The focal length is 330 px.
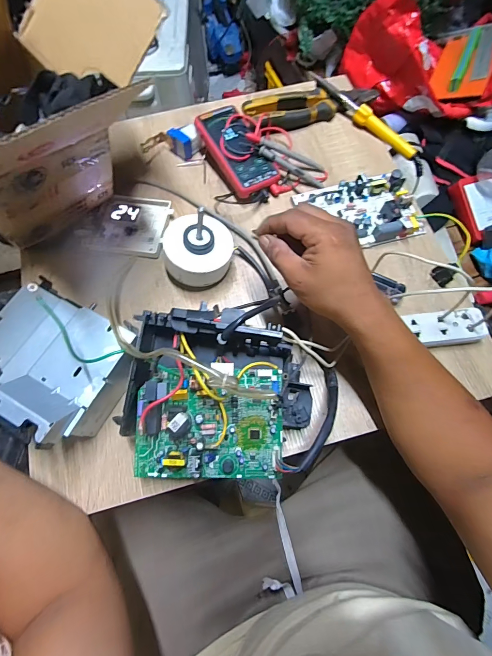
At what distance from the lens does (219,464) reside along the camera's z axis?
35.7cm

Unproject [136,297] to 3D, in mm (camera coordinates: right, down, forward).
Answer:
(-155, -43, 469)

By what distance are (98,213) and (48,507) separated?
387 mm

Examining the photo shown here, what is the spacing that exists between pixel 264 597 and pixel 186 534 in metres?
0.134

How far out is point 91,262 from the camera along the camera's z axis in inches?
18.97

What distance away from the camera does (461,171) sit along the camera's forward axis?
89.4 cm

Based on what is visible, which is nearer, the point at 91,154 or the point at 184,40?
the point at 91,154

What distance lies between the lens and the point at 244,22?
1499 millimetres

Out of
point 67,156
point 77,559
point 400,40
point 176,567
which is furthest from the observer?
point 400,40

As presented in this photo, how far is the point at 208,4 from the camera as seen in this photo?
58.22 inches

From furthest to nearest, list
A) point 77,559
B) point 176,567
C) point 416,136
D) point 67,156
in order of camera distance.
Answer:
point 416,136 → point 176,567 → point 67,156 → point 77,559

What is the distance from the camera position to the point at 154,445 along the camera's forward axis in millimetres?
359

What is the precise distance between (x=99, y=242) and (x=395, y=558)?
603mm

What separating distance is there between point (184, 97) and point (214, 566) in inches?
44.89

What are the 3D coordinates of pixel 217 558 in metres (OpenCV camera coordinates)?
(-0.041, 0.329, 0.474)

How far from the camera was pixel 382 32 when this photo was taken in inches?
31.30

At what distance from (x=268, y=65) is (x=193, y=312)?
1352 mm

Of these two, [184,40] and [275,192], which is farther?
[184,40]

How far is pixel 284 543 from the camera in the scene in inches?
18.19

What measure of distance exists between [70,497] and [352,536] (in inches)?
14.80

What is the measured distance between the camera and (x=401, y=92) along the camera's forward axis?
2.840 ft

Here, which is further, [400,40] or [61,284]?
[400,40]

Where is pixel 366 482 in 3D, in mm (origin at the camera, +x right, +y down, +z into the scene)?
(180, 230, 494)
